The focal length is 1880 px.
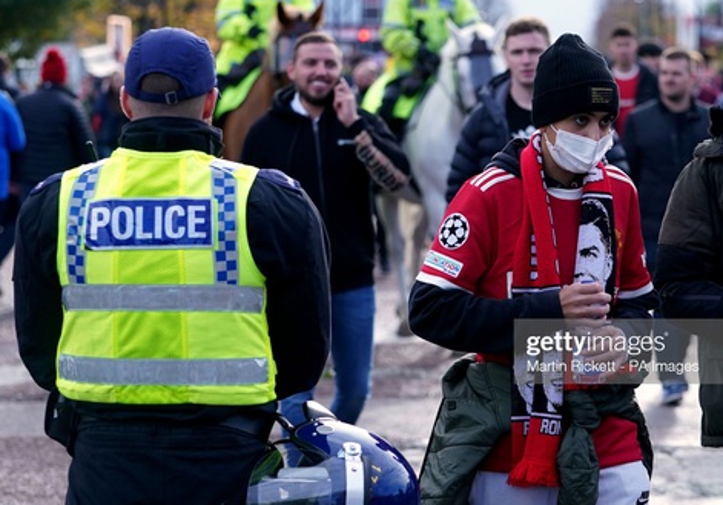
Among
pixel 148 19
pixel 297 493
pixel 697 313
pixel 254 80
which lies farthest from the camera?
pixel 148 19

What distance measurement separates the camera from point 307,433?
440cm

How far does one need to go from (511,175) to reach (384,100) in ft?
29.3

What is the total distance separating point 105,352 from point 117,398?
0.37ft

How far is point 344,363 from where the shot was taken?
8425 millimetres

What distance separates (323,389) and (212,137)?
6966 mm

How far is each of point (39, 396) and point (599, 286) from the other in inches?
287

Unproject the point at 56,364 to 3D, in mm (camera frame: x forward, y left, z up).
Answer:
(4595, 741, -272)

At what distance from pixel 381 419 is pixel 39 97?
21.8 ft

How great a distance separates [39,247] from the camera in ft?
14.8

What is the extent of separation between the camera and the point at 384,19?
14834 mm

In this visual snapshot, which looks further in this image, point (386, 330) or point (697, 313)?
point (386, 330)

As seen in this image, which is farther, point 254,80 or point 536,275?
point 254,80

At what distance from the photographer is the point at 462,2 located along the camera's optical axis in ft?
47.5

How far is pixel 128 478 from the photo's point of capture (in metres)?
4.24

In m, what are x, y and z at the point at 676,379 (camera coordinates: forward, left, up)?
(6.49, -1.09, -0.44)

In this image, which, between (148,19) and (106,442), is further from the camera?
(148,19)

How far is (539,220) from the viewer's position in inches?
189

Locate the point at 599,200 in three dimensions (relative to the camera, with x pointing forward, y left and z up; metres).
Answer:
(4.92, -0.62, 0.14)

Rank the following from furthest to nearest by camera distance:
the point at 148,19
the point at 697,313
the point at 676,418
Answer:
the point at 148,19 > the point at 676,418 > the point at 697,313

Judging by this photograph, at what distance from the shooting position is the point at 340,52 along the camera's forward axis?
342 inches

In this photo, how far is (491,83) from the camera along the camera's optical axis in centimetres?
988

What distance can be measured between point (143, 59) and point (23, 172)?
1154 centimetres
